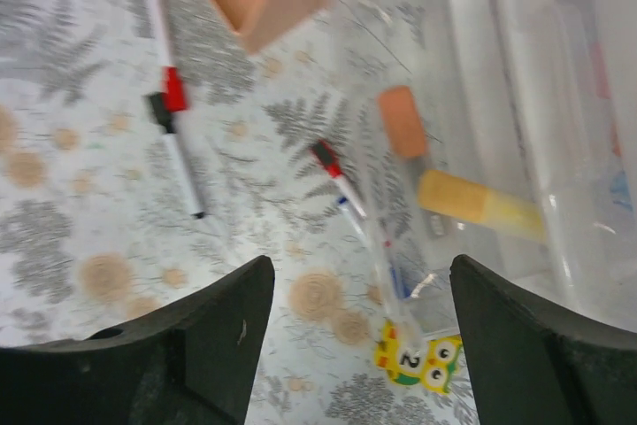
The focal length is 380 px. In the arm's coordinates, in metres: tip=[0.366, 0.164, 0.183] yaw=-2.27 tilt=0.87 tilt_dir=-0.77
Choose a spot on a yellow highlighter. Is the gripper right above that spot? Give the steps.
Yellow highlighter: pixel (452, 197)
Going straight down, the gripper lands at: (347, 237)
Error right in the image ~ 0.058 m
Error up in the image ~ 0.029 m
Image right, in the arm's axes = (cos(yaw), sin(yaw)) = (cos(-2.27), sin(-2.27)) = (-0.644, -0.765)
Image up, in the arm's axes = (-sin(yaw), cos(yaw)) = (0.765, -0.644)
Move = error right * image right + error up * image up = 0.058 * (-0.644, -0.765) + 0.029 * (0.765, -0.644) = (-0.015, -0.063) m
Target = tip + move = (0.366, 0.164) + (-0.015, -0.063) = (0.351, 0.101) m
Length of the move = sqrt((-0.015)**2 + (-0.063)**2) = 0.065 m
Lined up (within 0.02 m)? 0.065 >= 0.02, so no
